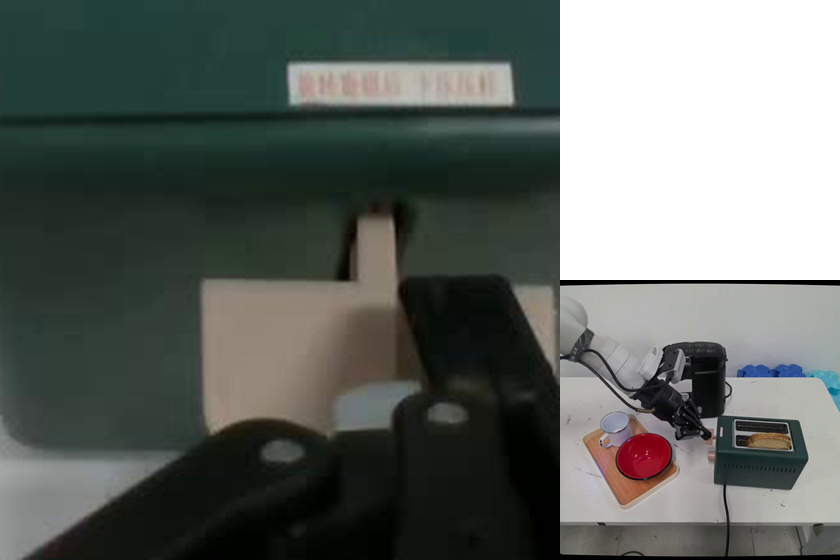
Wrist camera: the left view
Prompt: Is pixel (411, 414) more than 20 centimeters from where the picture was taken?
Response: no

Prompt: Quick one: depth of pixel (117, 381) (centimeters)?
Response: It's 28.7 centimeters away.

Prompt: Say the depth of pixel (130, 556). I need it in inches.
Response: It's 5.1 inches away.

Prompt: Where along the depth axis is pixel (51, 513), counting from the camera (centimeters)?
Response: Around 34.7 centimeters.

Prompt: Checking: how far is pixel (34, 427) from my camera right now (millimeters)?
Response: About 318 millimeters from the camera.

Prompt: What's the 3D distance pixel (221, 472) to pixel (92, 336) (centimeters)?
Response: It's about 12.1 centimeters.

